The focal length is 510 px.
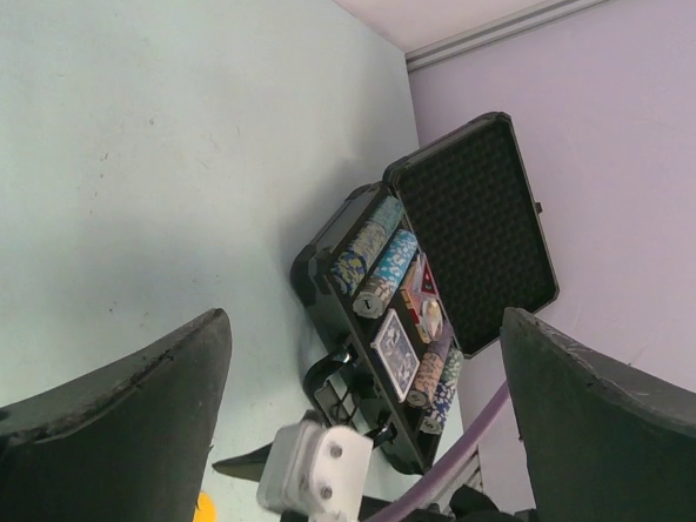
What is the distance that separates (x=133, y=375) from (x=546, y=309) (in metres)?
0.861

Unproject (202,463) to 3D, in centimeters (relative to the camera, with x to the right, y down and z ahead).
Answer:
(-3.5, 5.0, 12.5)

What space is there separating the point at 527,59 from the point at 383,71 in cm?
25.8

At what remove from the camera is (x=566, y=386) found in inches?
3.78

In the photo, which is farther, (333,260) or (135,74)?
(333,260)

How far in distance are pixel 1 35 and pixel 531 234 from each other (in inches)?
27.14

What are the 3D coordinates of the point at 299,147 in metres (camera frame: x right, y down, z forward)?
(-0.057, -0.133, 0.596)

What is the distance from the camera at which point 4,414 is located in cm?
7.8

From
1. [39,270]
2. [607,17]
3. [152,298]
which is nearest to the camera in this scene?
[39,270]

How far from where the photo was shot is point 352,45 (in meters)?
0.749

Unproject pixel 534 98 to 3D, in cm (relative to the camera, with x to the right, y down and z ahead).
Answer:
(32.4, -28.3, 85.8)

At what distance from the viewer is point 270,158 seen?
1.805 ft

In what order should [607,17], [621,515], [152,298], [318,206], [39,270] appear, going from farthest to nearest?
1. [607,17]
2. [318,206]
3. [152,298]
4. [39,270]
5. [621,515]

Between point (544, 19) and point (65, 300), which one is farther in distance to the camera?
point (544, 19)

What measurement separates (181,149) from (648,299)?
72.5cm

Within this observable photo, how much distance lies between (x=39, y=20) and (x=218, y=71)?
0.169 metres

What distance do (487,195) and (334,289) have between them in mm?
330

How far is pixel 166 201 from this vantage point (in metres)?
0.424

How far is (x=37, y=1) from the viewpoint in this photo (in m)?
0.355

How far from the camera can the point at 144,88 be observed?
1.379ft

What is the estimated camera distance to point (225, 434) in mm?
442

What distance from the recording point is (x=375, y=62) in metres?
0.810

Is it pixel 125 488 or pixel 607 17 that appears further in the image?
pixel 607 17
